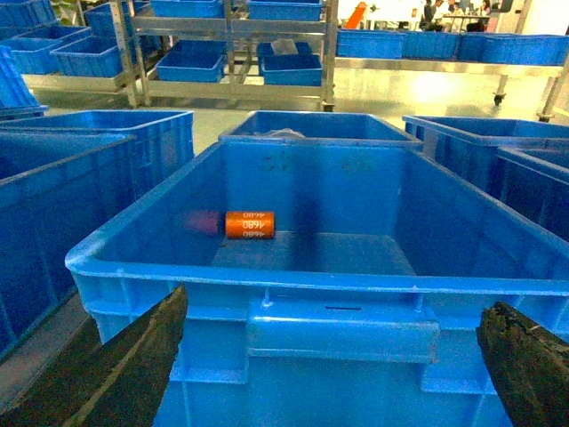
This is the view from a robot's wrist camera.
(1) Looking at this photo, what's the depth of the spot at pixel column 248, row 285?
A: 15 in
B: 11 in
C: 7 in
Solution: C
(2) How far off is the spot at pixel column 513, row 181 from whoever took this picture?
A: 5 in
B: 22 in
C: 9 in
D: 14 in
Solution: B
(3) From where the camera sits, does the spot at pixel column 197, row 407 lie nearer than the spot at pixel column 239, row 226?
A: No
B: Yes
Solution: B
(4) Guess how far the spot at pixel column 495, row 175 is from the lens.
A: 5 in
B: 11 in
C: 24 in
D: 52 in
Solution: C
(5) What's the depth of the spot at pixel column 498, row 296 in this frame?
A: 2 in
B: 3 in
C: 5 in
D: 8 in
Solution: D
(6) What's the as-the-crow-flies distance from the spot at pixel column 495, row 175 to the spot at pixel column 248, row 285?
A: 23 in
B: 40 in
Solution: A
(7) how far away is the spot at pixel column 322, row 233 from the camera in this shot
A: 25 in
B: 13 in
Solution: A
